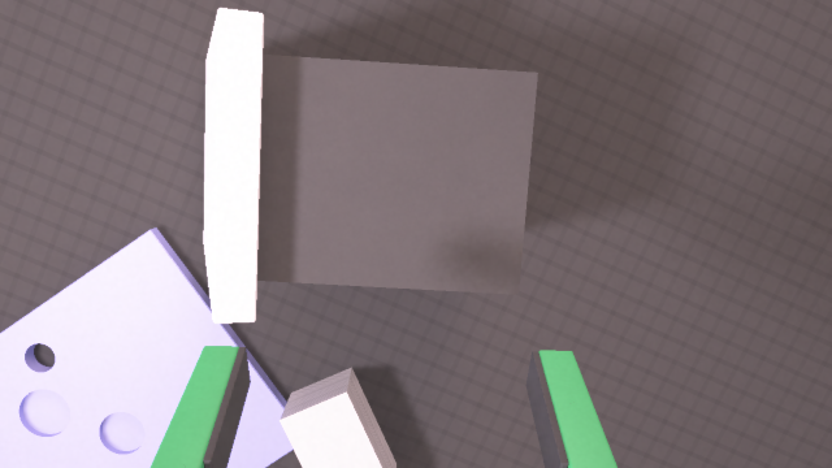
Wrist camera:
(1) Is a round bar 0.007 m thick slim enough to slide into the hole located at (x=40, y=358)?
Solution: Yes.
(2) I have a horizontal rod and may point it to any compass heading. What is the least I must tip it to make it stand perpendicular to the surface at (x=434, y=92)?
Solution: 90°.
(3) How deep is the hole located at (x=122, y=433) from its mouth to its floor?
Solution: 0.004 m.
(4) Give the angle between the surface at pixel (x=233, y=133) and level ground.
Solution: 18°.
